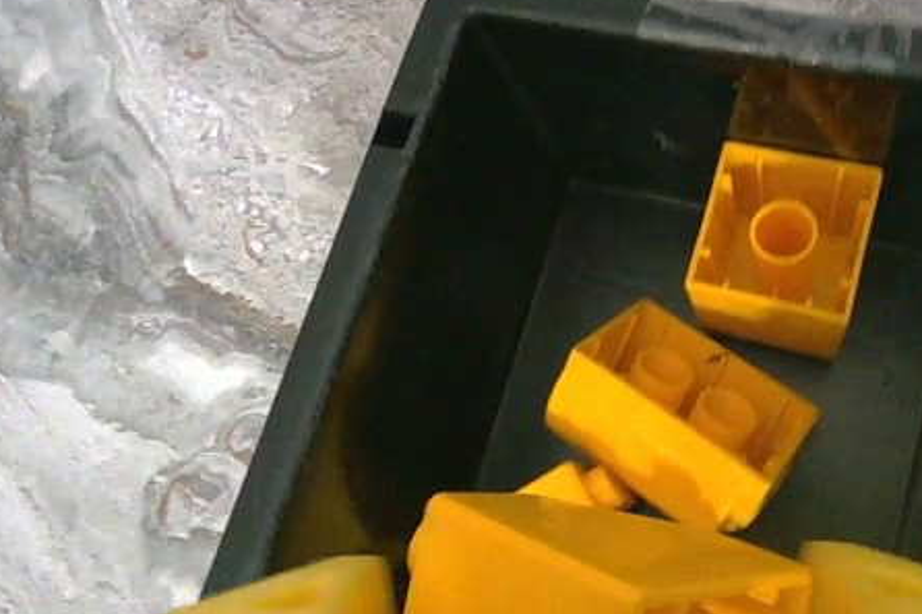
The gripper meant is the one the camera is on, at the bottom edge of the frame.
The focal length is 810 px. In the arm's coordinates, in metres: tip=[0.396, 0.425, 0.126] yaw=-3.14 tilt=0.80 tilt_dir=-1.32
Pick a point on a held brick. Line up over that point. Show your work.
Held brick: at (540, 581)
Spot straight below the gripper: (592, 589)
Gap right in the image ≈ 0.001 m
Gap up in the image ≈ 0.001 m
Image right, in the arm's axes = (cos(yaw), sin(yaw)) = (cos(-3.14), sin(-3.14)) = (-1.000, -0.002)
Image up, in the arm's axes = (-sin(yaw), cos(yaw)) = (0.002, -1.000)
Move = gap right * image right + gap up * image up = 0.001 * (-1.000, -0.002) + 0.001 * (0.002, -1.000) = (-0.001, -0.001) m
Goal = tip + move = (0.396, 0.425) + (-0.001, -0.001) = (0.395, 0.424) m
Distance to move = sqrt((-0.001)^2 + (-0.001)^2) = 0.001 m
Lined up before moving (within 0.02 m)? 0.001 < 0.02, so yes
